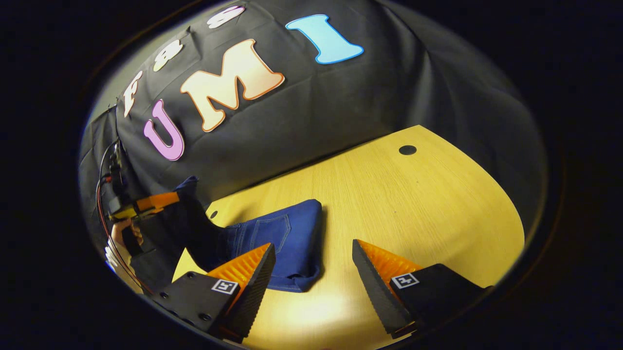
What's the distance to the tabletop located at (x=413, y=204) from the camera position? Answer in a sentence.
That's 28.2 centimeters.
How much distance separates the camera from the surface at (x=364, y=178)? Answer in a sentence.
Its depth is about 42.8 centimeters.
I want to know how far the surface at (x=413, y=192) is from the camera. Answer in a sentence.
The depth is 30.7 centimeters.
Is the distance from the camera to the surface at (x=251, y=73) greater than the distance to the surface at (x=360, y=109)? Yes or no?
no
